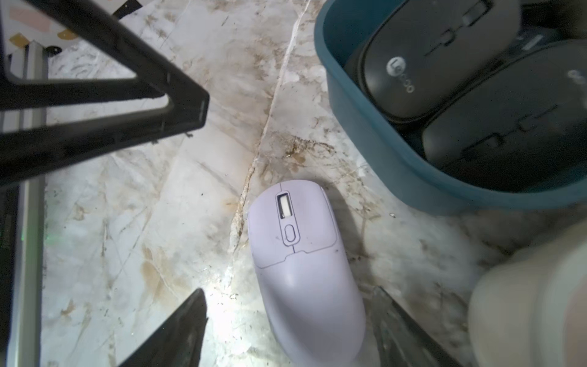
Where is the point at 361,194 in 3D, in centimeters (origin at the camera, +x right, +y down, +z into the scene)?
(5.5, 0.9, 15.6)

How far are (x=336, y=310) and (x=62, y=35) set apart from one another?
0.541 metres

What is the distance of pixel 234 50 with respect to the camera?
0.238 meters

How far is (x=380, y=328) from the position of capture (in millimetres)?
85

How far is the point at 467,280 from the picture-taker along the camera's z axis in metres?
0.127

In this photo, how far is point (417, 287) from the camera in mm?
130

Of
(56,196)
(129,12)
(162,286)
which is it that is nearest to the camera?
(162,286)

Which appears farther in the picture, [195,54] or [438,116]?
[195,54]

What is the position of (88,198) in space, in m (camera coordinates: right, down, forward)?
(-0.196, 0.015, 0.201)

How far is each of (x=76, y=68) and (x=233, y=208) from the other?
318mm

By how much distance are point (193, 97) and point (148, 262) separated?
5.84 inches

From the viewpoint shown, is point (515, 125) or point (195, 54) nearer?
point (515, 125)

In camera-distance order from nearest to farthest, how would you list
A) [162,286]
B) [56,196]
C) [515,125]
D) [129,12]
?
1. [515,125]
2. [162,286]
3. [56,196]
4. [129,12]

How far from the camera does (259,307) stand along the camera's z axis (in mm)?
142

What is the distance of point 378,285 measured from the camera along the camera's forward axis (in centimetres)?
13.4

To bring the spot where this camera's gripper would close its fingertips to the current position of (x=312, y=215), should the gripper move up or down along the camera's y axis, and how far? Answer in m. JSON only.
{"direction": "up", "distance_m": 0.032}

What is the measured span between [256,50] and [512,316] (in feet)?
0.886

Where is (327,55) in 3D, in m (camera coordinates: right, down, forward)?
(0.023, -0.070, 0.121)

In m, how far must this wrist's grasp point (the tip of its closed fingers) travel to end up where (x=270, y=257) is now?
0.028

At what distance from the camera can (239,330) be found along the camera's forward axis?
0.458 feet

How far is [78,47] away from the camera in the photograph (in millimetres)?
302

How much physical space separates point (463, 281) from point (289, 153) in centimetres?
14.5

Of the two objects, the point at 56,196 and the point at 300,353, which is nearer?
the point at 300,353

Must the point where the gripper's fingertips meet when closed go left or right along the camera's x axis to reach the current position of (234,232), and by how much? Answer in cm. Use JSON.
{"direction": "left", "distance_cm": 4.4}

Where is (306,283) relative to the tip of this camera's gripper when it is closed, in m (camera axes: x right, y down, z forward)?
(0.009, -0.001, 0.014)

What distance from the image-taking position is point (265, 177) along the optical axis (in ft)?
0.575

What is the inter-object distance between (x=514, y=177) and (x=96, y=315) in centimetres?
29.0
